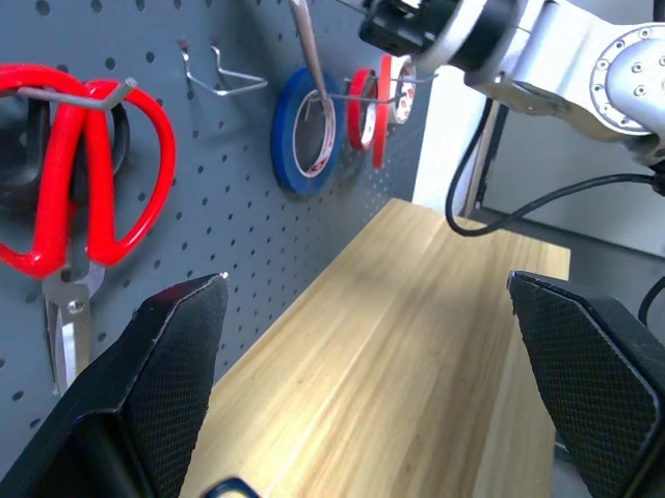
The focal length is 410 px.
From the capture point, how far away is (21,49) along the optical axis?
151mm

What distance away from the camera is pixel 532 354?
94mm

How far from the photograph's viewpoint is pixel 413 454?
329 mm

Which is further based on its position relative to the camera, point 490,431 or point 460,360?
point 460,360

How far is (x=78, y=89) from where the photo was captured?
0.143m

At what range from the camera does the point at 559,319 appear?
0.082m

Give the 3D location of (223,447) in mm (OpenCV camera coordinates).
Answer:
(-86, 158, 326)

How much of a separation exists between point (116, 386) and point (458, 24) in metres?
0.231

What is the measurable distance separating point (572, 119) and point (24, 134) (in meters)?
0.276

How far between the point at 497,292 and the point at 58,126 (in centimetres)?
48.1

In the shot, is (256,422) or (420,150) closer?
(256,422)

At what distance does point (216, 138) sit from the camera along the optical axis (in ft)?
0.870

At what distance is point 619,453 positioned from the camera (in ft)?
0.211

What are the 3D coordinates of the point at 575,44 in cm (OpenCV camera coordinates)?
(13.0, -11.1, 21.3)

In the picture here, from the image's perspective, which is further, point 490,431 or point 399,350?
point 399,350

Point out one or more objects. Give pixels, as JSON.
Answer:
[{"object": "blue roll", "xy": [306, 129]}]

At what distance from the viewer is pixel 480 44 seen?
0.750 feet

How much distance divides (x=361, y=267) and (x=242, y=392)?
228 millimetres
